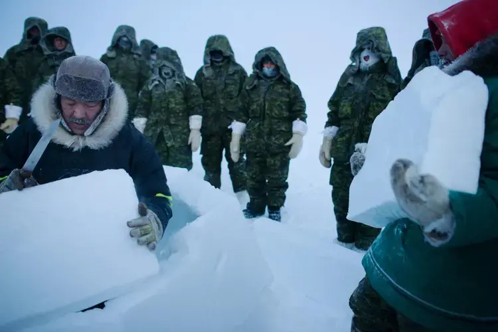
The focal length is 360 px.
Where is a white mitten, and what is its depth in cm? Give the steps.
Pixel: (327, 145)
Edges: (323, 166), (331, 127)
Size in the image = √((331 − 323)² + (166 − 127)²) = 40 px
True size ≈ 36.0 cm
Distance = focal length × true size ÷ size in the image = 360 × 36.0 ÷ 40 = 324.0 cm
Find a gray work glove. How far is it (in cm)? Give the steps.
Pixel: (423, 200)
Edges: (396, 161), (449, 239)
Size in the image = √((449 − 396)² + (239 − 161)²) = 94 px
True size ≈ 23.0 cm
Distance = focal length × true size ÷ size in the image = 360 × 23.0 ÷ 94 = 88.1 cm
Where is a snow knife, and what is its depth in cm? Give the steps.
Pixel: (40, 147)
Edges: (26, 170), (59, 118)
Size in the image = √((59 − 26)² + (170 − 118)²) = 62 px
True size ≈ 25.0 cm
Distance = focal length × true size ÷ size in the image = 360 × 25.0 ÷ 62 = 145.2 cm
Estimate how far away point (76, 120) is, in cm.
163.1
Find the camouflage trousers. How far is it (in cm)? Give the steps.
Pixel: (342, 208)
Edges: (334, 162), (360, 248)
Size in the image = √((360 − 334)² + (248 − 162)²) = 90 px
True size ≈ 75.6 cm
Distance = focal length × true size ÷ size in the image = 360 × 75.6 ÷ 90 = 302.4 cm
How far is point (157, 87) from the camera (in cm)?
428.4
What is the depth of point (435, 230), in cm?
86.8
